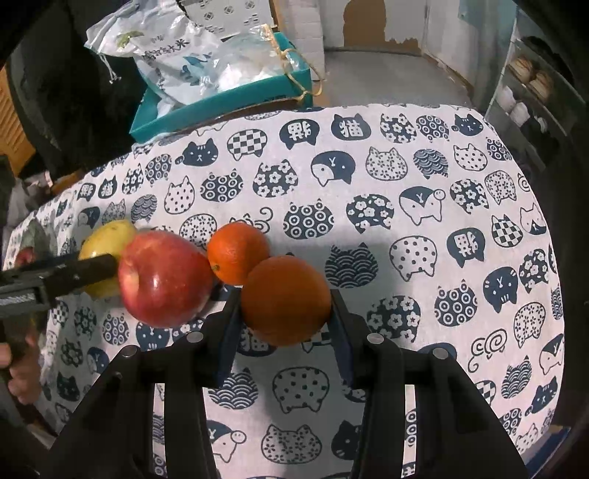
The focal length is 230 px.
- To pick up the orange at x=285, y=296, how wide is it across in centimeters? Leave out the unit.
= 4.0
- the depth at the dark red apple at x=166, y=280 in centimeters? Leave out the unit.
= 12.1
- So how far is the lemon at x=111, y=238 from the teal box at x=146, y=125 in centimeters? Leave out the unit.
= 29.0
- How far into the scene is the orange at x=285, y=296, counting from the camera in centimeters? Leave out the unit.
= 9.2
